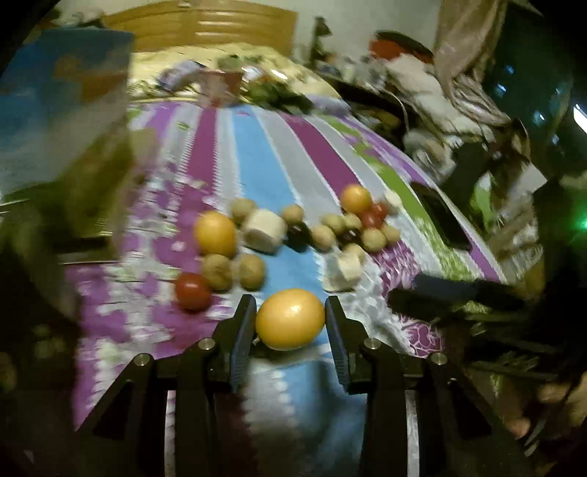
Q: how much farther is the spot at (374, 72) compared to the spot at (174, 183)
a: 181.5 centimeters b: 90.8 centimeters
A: b
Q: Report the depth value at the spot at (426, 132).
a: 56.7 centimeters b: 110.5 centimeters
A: b
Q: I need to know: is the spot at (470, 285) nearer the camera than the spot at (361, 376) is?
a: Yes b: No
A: b
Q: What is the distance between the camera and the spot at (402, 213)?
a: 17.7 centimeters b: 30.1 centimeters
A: b
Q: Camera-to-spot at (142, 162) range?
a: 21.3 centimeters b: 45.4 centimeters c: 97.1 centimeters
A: a
